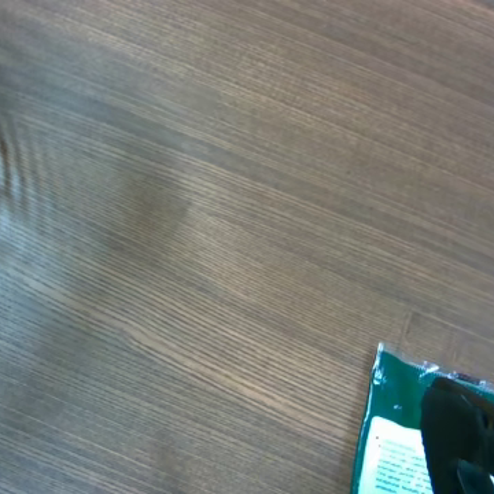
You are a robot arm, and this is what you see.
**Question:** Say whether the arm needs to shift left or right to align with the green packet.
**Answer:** Right, no doubt.

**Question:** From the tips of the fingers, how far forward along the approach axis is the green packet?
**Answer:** Looks like 10.4 cm.

